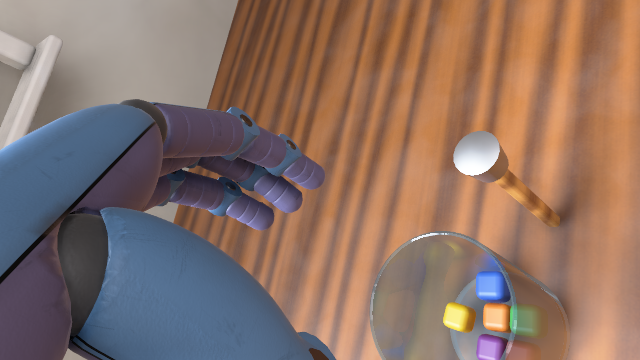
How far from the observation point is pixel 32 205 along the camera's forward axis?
7.7 cm

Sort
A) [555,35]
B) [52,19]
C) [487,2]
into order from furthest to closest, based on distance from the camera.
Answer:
[52,19] > [487,2] > [555,35]

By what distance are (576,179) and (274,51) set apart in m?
0.506

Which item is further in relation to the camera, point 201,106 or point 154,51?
point 201,106

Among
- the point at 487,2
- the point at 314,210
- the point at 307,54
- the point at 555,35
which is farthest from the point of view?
the point at 307,54

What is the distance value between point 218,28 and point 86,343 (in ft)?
5.057

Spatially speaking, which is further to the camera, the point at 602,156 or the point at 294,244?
the point at 294,244

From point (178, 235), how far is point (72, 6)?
1.322 m

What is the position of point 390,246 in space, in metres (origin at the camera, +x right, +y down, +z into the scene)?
(0.072, 0.068, 0.469)

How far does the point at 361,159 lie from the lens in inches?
21.07

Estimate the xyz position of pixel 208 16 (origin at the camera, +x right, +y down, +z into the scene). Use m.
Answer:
(-0.358, -0.525, 1.473)

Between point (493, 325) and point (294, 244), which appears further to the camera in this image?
point (294, 244)

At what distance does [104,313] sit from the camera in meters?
0.078

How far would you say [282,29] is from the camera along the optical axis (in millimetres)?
745

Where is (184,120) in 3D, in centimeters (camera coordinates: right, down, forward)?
(-4.2, -1.9, 14.3)

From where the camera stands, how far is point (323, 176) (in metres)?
0.224

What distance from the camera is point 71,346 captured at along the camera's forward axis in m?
0.081

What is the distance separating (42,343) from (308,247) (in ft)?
1.578

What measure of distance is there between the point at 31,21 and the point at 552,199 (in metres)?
1.211

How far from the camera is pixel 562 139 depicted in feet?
1.280

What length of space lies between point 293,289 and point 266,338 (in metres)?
0.456

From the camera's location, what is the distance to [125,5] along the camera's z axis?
1275mm

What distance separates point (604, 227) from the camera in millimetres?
348
